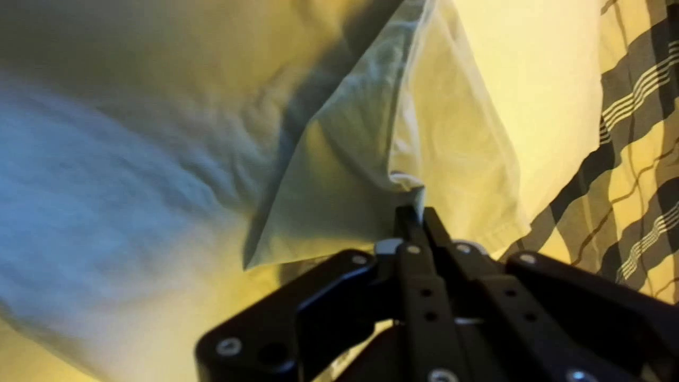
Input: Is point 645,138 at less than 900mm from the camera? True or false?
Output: True.
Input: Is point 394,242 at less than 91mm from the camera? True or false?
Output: False.
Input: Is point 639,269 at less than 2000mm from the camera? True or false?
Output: True.
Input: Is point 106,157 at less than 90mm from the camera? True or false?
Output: False.
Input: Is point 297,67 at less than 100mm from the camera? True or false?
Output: False.
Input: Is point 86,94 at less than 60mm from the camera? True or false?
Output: False.
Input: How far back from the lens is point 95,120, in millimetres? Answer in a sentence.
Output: I'd estimate 147mm.
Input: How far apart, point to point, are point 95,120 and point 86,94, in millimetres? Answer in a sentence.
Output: The distance is about 9mm.
